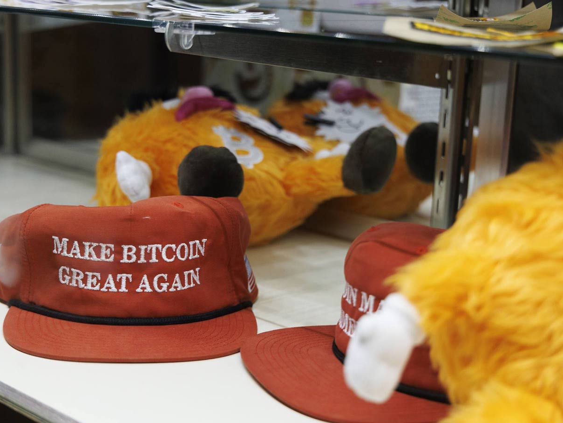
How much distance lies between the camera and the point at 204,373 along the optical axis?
2.08 feet

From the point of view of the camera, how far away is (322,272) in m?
0.93

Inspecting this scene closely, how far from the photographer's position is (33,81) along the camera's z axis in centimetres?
162

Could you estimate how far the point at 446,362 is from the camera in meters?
0.48

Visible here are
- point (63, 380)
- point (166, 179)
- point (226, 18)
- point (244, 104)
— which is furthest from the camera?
point (244, 104)

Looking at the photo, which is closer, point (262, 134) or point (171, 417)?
point (171, 417)

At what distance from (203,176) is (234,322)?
6.6 inches

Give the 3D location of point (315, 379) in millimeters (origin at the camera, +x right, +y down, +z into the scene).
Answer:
(30, 147, 603)

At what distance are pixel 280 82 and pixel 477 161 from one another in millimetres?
555

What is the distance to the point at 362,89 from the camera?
46.3 inches

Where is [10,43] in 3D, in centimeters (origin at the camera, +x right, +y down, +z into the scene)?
(-63, -39, 160)

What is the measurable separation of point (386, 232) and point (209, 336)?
0.72ft

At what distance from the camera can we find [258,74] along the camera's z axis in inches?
54.4

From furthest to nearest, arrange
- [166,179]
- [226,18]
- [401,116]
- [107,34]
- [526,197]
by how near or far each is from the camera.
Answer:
[107,34], [401,116], [166,179], [226,18], [526,197]

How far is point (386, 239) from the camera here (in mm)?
595

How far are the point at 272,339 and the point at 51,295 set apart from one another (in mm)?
234

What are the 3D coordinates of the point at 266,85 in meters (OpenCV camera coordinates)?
(-0.03, -0.25, 1.36)

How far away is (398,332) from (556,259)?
0.39ft

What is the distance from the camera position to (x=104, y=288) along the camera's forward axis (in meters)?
0.70

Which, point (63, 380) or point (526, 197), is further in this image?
point (63, 380)

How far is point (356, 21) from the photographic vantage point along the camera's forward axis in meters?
0.79

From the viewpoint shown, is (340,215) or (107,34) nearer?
(340,215)

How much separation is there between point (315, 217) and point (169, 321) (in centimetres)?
44
